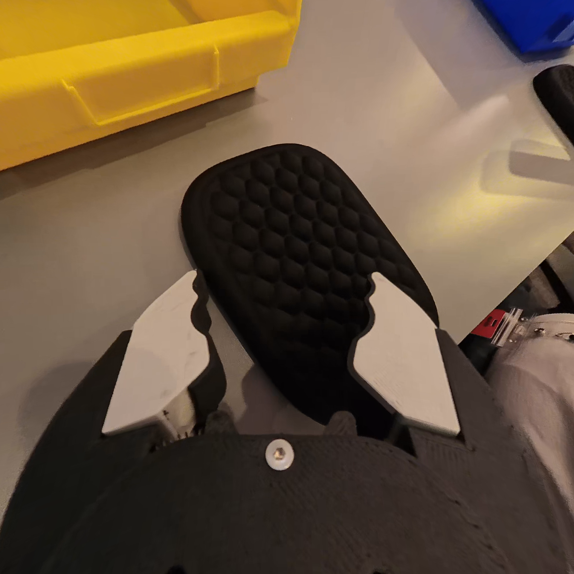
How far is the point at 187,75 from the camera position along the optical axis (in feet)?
0.439

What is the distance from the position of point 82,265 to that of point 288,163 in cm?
13.6

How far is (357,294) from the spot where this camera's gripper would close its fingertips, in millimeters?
47

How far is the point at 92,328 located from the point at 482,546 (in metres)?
0.157

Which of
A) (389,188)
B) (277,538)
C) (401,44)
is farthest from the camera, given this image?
(401,44)

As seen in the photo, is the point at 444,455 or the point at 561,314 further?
the point at 561,314

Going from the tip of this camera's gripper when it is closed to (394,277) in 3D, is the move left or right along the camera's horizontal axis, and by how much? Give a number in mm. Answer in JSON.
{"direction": "right", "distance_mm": 73}

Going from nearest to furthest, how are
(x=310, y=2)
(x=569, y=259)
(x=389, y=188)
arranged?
(x=389, y=188), (x=310, y=2), (x=569, y=259)

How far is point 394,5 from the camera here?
29.4 centimetres

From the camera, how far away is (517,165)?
0.900ft

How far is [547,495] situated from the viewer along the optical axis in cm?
21.4

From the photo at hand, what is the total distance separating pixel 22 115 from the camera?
102mm

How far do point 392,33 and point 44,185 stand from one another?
376mm

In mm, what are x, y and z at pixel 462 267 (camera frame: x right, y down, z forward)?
(152, -17, 208)

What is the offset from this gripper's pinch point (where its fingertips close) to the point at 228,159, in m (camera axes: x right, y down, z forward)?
(-0.038, -0.075, 0.014)

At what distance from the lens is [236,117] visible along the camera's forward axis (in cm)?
18.5

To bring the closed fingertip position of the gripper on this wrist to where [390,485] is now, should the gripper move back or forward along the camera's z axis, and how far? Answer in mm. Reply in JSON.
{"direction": "back", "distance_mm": 98}

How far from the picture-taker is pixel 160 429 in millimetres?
60

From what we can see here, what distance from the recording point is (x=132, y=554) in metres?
0.038

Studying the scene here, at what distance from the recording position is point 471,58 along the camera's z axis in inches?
12.30

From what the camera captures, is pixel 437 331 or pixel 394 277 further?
pixel 394 277

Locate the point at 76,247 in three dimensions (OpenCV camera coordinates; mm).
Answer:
(-115, -21, 131)

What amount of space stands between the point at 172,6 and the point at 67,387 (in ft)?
0.931

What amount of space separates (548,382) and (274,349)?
314 mm

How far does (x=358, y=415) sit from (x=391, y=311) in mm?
41

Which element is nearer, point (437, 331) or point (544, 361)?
point (437, 331)

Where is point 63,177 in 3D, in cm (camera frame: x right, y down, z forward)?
(-12.9, -6.3, 13.9)
